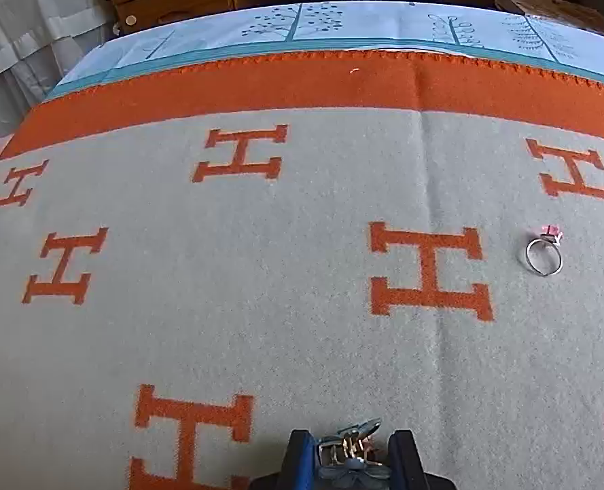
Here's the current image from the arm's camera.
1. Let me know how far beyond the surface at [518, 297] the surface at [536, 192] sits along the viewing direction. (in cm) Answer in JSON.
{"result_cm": 3.3}
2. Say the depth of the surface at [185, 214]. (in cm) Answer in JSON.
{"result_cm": 19.4}
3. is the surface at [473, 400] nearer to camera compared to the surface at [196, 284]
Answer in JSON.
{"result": true}
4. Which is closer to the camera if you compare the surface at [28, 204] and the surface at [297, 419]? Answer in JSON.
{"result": "surface at [297, 419]"}
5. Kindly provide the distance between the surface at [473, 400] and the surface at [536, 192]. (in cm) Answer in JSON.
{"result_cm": 11.0}
